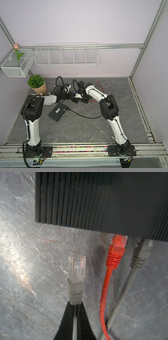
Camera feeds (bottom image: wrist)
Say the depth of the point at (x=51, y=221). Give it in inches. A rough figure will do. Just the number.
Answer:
3
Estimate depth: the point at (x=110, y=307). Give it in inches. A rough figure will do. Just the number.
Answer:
6
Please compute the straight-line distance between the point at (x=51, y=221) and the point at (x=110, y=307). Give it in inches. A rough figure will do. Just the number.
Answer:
6
